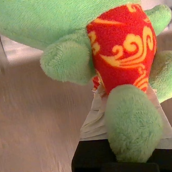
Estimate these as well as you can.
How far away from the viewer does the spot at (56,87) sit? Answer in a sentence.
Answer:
In this image, the depth of the spot at (56,87) is roughly 80.6 cm.
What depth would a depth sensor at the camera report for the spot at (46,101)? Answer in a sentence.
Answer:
The spot at (46,101) appears at a camera distance of 79.4 cm.
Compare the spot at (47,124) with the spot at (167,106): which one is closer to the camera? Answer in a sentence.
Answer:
When the spot at (47,124) and the spot at (167,106) are compared by distance to the camera, the closer is the spot at (47,124).
